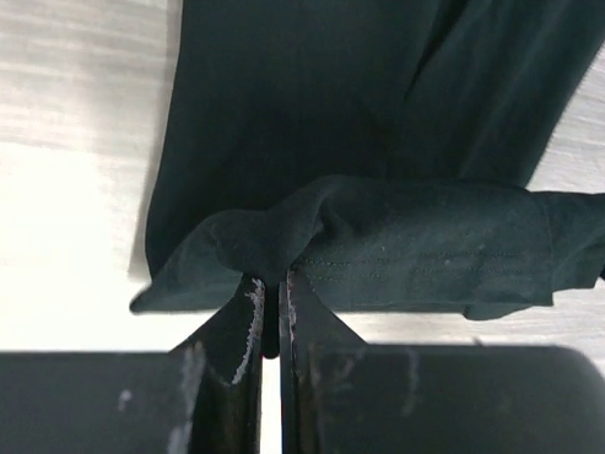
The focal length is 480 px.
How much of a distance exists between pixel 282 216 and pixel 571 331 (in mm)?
380

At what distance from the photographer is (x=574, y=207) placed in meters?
0.216

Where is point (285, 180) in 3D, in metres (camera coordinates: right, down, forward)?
(-0.009, -0.025, 0.257)

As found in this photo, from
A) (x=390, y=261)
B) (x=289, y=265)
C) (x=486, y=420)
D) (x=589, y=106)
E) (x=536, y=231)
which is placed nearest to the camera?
(x=486, y=420)

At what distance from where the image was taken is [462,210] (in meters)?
0.189

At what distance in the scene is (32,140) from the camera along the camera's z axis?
0.692 ft

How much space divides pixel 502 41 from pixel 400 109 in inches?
2.70

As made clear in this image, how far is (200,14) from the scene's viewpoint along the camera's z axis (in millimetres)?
208

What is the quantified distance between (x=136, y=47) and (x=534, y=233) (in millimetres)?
190

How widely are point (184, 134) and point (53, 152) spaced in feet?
0.198

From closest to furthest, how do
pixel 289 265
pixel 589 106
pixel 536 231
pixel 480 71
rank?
1. pixel 289 265
2. pixel 536 231
3. pixel 480 71
4. pixel 589 106

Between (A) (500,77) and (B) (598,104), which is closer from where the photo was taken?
(A) (500,77)

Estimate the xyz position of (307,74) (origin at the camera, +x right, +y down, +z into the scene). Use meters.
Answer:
(0.002, -0.075, 0.235)

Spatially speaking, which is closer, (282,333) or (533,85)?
(282,333)

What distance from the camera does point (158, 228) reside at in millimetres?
246

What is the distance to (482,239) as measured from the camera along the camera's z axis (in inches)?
7.73

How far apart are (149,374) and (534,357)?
0.088ft

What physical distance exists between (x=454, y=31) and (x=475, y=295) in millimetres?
135

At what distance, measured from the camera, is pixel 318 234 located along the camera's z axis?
0.167 metres

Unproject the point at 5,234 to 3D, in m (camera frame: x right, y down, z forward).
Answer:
(-0.143, 0.004, 0.226)

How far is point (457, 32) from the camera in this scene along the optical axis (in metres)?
0.248

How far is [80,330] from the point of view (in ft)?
0.869

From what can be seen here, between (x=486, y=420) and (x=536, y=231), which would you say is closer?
(x=486, y=420)
